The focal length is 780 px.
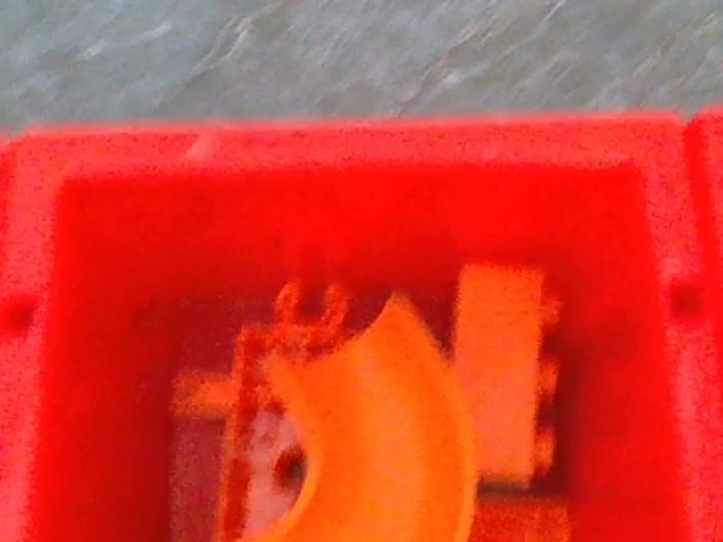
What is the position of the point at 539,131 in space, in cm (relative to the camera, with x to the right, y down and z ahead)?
(3.1, -2.4, 13.7)

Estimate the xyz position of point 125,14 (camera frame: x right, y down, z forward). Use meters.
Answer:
(-0.072, -0.079, 0.240)

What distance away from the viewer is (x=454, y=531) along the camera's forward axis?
5.54 inches

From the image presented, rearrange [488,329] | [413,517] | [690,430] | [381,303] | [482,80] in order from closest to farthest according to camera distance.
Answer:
[690,430], [413,517], [488,329], [381,303], [482,80]

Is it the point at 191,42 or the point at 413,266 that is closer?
the point at 413,266

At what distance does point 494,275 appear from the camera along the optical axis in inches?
6.90

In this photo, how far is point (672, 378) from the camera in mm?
124

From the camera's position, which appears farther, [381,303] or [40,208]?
[381,303]

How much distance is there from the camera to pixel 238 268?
0.18 m

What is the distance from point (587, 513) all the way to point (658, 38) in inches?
5.68

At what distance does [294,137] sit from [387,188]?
0.064 ft

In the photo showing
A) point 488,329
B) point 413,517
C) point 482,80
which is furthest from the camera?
point 482,80

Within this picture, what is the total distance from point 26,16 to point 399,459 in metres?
0.18

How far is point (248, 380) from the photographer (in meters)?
0.18

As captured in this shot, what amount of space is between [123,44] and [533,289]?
0.481ft

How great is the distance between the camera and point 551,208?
0.15m

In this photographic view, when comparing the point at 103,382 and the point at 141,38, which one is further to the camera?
the point at 141,38

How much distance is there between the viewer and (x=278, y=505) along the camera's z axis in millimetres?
167

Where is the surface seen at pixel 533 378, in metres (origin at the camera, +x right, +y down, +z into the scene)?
(0.037, 0.024, 0.168)

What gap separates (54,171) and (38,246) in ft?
0.05

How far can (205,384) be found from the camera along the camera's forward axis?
0.18 metres

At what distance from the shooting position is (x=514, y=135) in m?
0.14

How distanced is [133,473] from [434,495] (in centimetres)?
6.6
